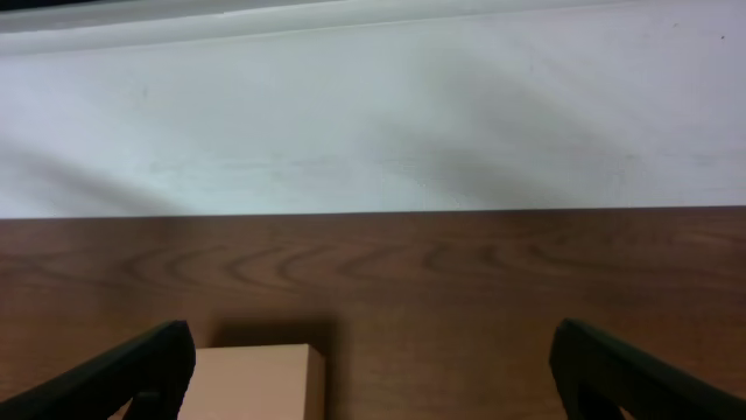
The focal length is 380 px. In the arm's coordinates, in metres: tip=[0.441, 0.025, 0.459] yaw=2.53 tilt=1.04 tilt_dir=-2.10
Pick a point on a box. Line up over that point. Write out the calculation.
Box: pixel (258, 379)
Where the gripper would land: below the picture
Offset right in the picture: about -0.186 m
Offset up in the picture: about 0.060 m
Picture right, in the arm's axes = (cos(yaw), sin(yaw)) = (cos(2.53), sin(2.53)) = (-0.819, 0.574)
Picture up, in the arm's axes = (-sin(yaw), cos(yaw)) = (-0.574, -0.819)
Move = offset right * picture right + offset up * picture up = -0.186 * (-0.819, 0.574) + 0.060 * (-0.574, -0.819) = (0.118, -0.156) m
Target = tip + move = (0.441, 0.025) + (0.118, -0.156) = (0.559, -0.131) m
Distance to move = sqrt(0.118^2 + (-0.156)^2) = 0.196 m
Lined up before the move (within 0.02 m)? 0.196 >= 0.02, so no
